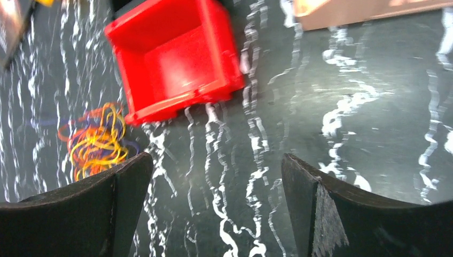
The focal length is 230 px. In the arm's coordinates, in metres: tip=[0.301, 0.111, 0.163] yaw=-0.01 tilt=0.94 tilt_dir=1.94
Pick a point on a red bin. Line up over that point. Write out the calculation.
Red bin: at (170, 37)
Where the gripper would land: (273, 142)
Offset right in the picture ≈ -0.141 m
Offset up in the picture ≈ 0.144 m
Picture right, in the arm's axes = (cos(yaw), sin(yaw)) = (cos(-0.01), sin(-0.01)) = (1.000, -0.010)
Picture up, in the arm's axes = (-sin(yaw), cos(yaw)) = (0.010, 1.000)
Move = offset right × picture right + offset up × picture up = -0.141 × (1.000, -0.010) + 0.144 × (0.010, 1.000) = (-0.140, 0.145) m
Target = tip + move = (0.301, 0.111) + (-0.140, 0.145) = (0.161, 0.256) m
Distance to move = √((-0.140)² + 0.145²) = 0.202 m
Lined up before the move (within 0.02 m)? 0.202 ≥ 0.02, so no
